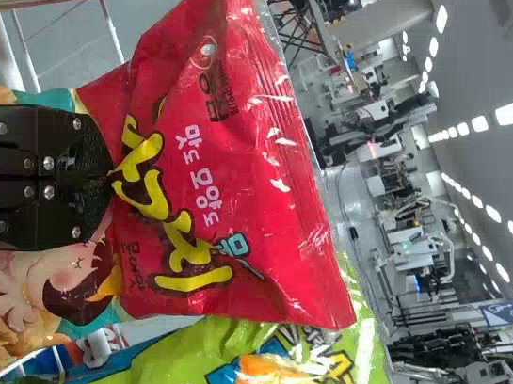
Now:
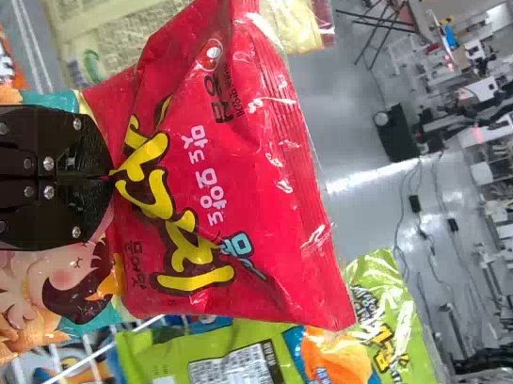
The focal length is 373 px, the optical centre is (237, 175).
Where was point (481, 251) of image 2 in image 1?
[376, 256]
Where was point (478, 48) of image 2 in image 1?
[372, 74]
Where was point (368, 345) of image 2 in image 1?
[323, 383]
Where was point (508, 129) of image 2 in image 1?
[396, 147]
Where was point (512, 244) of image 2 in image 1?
[400, 248]
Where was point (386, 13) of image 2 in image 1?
[296, 32]
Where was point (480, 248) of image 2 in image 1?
[375, 253]
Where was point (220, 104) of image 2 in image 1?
moved
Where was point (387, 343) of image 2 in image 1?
[346, 377]
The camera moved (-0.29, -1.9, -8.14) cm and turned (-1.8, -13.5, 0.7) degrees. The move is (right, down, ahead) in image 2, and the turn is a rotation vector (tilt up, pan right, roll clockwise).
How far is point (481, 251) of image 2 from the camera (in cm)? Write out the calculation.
Match in image 1: (376, 256)
Lens distortion: small
Corrected for the turn = (376, 256) rotated by (1.8, 13.5, -0.7) degrees = (488, 251)
Disparity in x = 488 − 481 = 7 px, too small to triangulate
Depth ≈ 501.2 cm
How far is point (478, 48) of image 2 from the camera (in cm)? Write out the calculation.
Match in image 1: (372, 74)
Lens distortion: small
Corrected for the turn = (372, 74) rotated by (1.8, 13.5, -0.7) degrees = (483, 45)
Disparity in x = 483 − 478 = 5 px, too small to triangulate
Depth ≈ 525.0 cm
